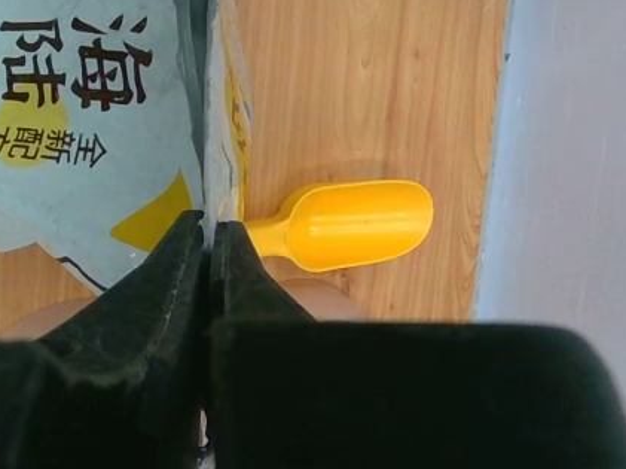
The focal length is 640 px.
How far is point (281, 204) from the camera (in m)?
0.47
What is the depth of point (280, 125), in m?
0.46
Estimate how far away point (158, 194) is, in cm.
15.9
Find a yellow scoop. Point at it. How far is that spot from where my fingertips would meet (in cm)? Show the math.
Where the fingertips would meet: at (210, 234), depth ≈ 14.9 cm
Yellow scoop: at (345, 224), depth ≈ 43.5 cm
Ahead = object depth - fingertip depth = 43.5 - 14.9 = 28.6 cm
Right of the fingertips ≈ 8.1 cm
Down from the fingertips ≈ 2.7 cm
Straight-line distance = sqrt(ahead^2 + right^2 + down^2) = sqrt(28.6^2 + 8.1^2 + 2.7^2) = 29.8 cm
